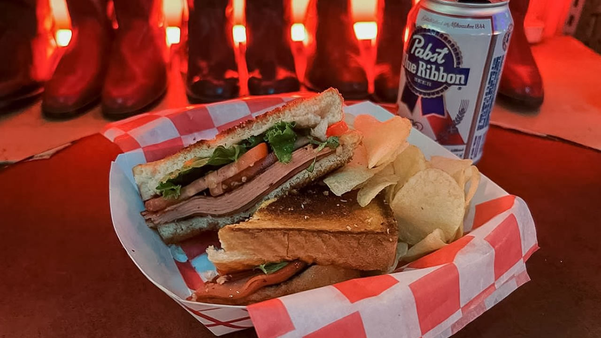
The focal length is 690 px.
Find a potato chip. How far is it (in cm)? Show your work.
Location: (428, 205)
Edge pixels: (399, 230), (456, 183)
Span in pixels = √((456 − 399)² + (230 − 183)²) = 74 px
Physical span ≈ 4.2 cm
Depth = focal length × physical span / span in pixels = 690 × 4.2 / 74 = 39.2 cm
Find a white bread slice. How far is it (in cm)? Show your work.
Location: (235, 134)
Edge pixels: (134, 178), (341, 98)
Span in pixels = √((341 − 134)² + (178 − 98)²) = 222 px
Physical span ≈ 13.3 cm
Depth = focal length × physical span / span in pixels = 690 × 13.3 / 222 = 41.3 cm
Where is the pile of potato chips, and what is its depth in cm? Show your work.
Location: (409, 184)
Edge pixels: (353, 126), (463, 233)
Span in pixels = √((463 − 353)² + (233 − 126)²) = 153 px
Physical span ≈ 8.9 cm
Depth = focal length × physical span / span in pixels = 690 × 8.9 / 153 = 40.1 cm
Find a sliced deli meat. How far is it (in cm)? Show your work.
Location: (242, 192)
Edge pixels: (150, 225), (332, 151)
Span in pixels = √((332 − 150)² + (225 − 151)²) = 196 px
Physical span ≈ 11.7 cm
Depth = focal length × physical span / span in pixels = 690 × 11.7 / 196 = 41.2 cm
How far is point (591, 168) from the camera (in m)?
0.518
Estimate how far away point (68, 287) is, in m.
0.397
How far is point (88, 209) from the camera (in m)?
0.466
